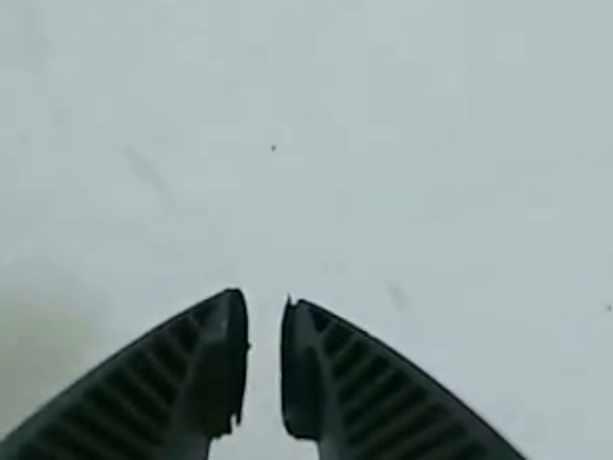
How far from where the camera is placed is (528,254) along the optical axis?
8.49 inches

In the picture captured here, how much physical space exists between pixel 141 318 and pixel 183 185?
27 mm

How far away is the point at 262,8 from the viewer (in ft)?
0.611

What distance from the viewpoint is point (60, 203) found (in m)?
0.166

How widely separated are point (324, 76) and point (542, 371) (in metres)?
0.088

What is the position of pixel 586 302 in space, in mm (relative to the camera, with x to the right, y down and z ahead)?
(70, 18, 223)

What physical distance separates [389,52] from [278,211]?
4.6 centimetres

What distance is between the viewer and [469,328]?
0.677 ft

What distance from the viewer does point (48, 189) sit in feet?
0.543

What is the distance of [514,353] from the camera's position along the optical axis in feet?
0.695

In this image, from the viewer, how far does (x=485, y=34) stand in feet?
0.702

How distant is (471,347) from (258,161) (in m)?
0.067

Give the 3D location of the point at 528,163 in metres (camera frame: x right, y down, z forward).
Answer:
(0.055, -0.016, 0.218)

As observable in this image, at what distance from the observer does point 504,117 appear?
0.216 meters

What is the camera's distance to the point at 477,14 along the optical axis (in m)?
0.214

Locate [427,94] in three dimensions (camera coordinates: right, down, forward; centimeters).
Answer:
(2.8, -3.1, 20.5)

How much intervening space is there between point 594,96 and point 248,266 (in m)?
0.107

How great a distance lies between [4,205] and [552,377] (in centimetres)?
13.2
